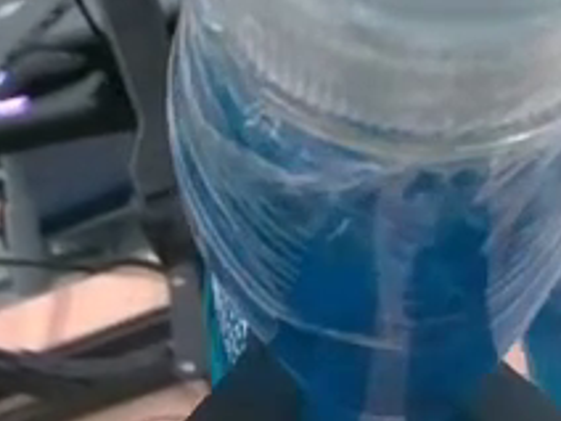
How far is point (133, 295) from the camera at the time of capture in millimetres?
743

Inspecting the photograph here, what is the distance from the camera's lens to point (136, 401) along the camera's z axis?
24.70 inches

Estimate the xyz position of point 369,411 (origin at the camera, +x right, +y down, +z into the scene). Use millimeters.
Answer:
(9, 20, 85)

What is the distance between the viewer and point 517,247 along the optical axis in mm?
75

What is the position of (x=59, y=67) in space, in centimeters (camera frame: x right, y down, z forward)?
(-26.9, -17.3, 104.2)

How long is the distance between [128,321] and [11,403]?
0.11 m

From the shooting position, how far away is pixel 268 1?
6.3 cm

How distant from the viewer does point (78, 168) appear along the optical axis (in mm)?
1615

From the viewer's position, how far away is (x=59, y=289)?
2.585 ft

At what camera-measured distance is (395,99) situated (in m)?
0.06

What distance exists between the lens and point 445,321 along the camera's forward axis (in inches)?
3.04

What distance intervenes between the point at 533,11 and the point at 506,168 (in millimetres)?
14

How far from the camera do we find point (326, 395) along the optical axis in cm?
8.5

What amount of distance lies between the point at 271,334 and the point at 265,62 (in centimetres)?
3.1

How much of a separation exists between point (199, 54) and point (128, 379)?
580 mm

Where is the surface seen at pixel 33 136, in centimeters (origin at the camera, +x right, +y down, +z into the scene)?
(-29.9, -8.9, 103.5)
